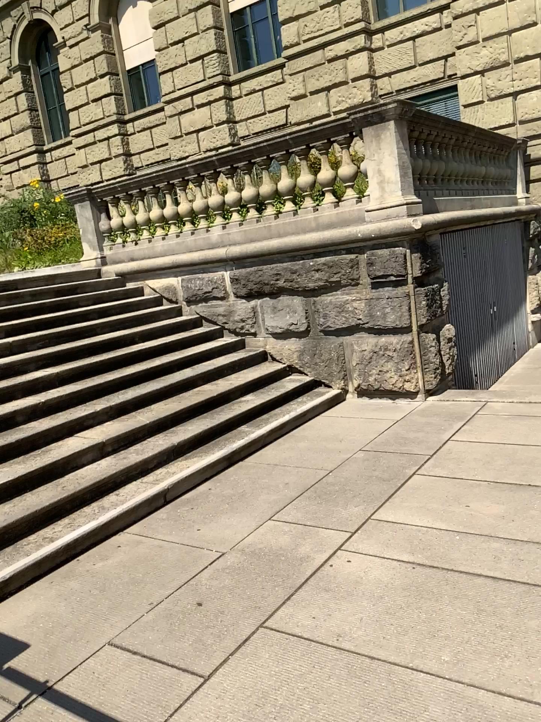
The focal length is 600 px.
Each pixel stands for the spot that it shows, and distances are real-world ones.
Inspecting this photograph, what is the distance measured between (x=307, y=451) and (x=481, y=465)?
1405 millimetres

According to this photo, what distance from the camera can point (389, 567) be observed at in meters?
3.01

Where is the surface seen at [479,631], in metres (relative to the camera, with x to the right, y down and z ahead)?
(0.85, 1.12, 2.42)

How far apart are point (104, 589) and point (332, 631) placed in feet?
4.25

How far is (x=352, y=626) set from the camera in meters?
2.56

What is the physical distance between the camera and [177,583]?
312 centimetres

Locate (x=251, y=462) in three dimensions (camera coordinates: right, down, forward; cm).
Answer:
(-15, 89, 489)

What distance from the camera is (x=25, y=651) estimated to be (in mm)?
2730

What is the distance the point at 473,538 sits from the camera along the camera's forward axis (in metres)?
3.20

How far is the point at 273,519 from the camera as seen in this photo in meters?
3.76

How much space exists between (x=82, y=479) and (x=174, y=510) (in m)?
0.76

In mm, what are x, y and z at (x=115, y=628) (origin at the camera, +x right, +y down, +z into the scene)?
(-716, 1284, 2797)

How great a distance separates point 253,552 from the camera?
335 cm

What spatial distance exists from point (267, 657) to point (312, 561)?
783 millimetres

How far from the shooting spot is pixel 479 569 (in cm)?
288

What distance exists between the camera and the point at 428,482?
402 centimetres
